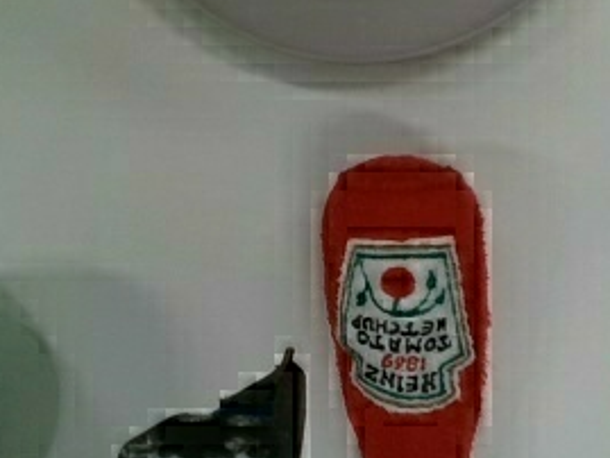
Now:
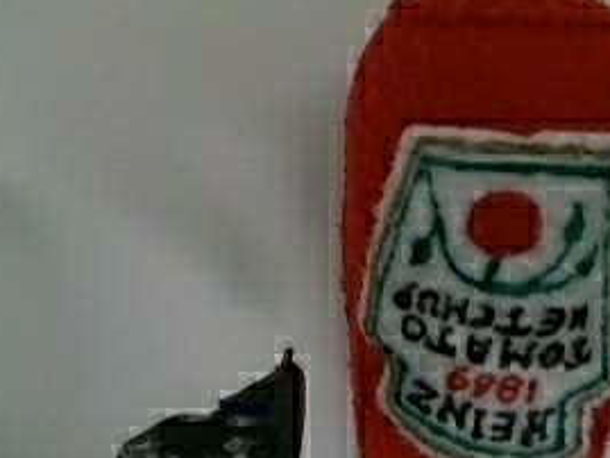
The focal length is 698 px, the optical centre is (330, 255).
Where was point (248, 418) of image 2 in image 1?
on the gripper
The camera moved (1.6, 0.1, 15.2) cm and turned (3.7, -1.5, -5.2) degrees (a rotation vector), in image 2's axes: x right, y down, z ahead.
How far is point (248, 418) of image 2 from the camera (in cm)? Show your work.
Match in image 1: it moves with the camera, so can't triangulate
Estimated depth ≈ 12.5 cm
